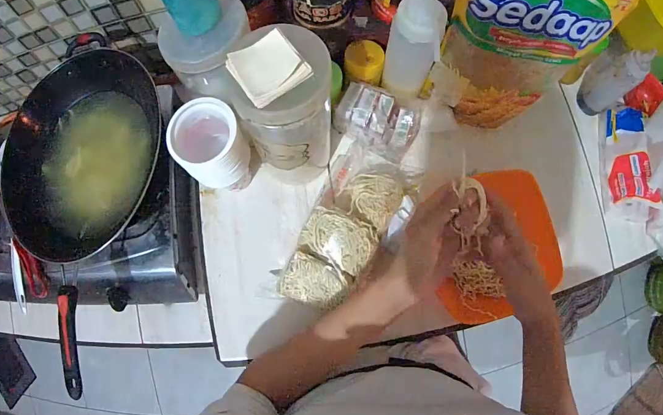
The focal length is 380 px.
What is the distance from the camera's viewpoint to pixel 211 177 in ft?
1.191

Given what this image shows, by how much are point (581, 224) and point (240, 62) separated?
51.4 centimetres

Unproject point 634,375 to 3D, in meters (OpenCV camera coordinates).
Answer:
(1.373, 0.855, 1.215)

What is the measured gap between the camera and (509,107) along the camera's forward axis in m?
0.427

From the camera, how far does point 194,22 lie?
294 mm

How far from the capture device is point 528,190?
416mm

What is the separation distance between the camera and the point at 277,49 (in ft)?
0.894

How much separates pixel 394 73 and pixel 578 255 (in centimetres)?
38.2

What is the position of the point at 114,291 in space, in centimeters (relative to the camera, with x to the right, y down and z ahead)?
(-36.9, 15.0, 55.4)

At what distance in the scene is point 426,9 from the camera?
0.325 meters

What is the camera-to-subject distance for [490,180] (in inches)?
16.29

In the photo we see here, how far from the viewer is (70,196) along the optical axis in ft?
1.653

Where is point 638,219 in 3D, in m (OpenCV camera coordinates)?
(0.496, 0.036, 0.466)

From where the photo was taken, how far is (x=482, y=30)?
0.328 m
